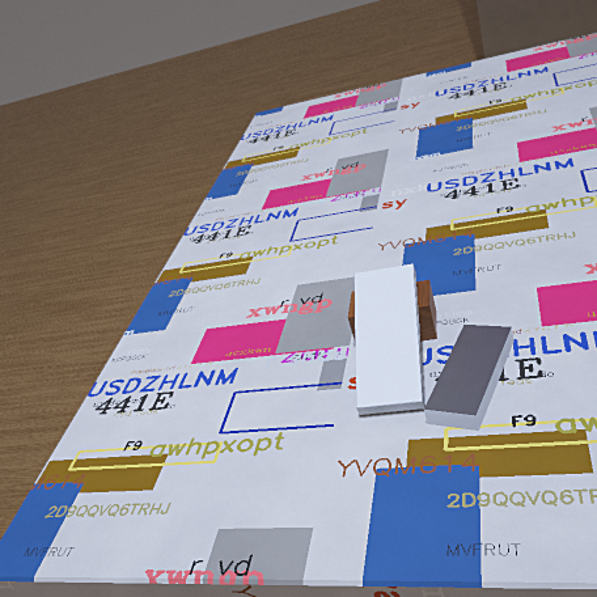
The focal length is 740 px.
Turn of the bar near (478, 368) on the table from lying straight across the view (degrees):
64
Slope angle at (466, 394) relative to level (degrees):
0
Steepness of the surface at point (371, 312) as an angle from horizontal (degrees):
22
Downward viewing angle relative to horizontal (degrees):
31
